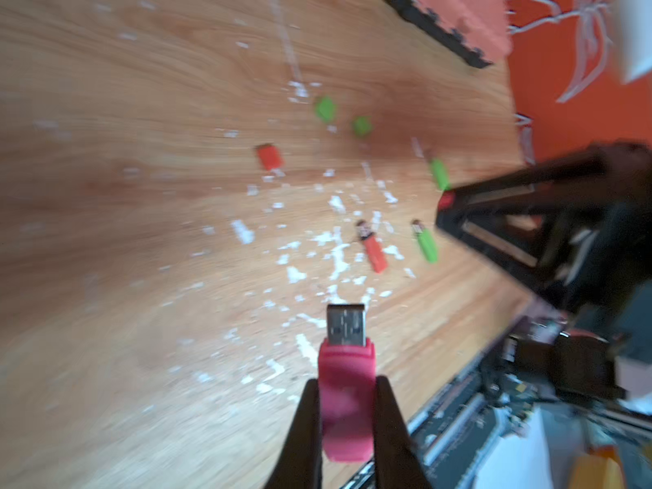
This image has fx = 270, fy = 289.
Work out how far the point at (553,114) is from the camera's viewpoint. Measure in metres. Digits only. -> 0.57
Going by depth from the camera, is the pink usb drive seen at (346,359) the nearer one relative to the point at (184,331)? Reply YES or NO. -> YES.
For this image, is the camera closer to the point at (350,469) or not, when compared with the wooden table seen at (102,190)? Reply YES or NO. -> NO.
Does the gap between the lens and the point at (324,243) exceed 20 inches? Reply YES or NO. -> NO.
